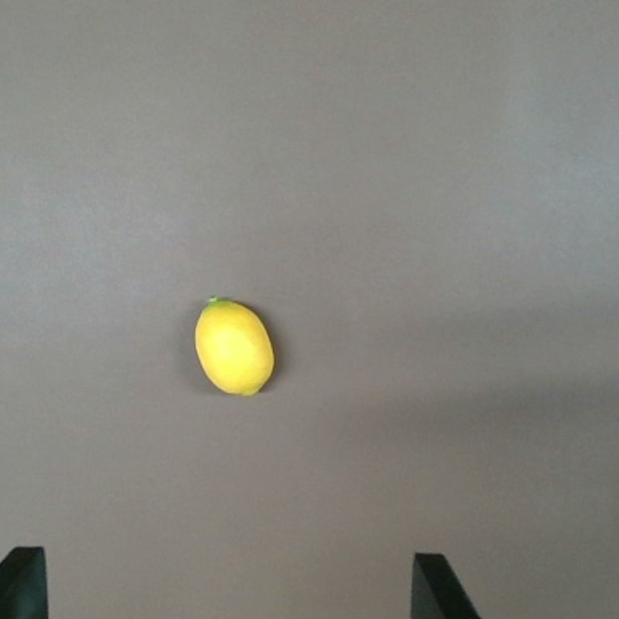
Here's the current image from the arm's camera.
The estimated width of the lemon is 0.07 meters.
In this image, the depth of the lemon is roughly 0.53 meters.
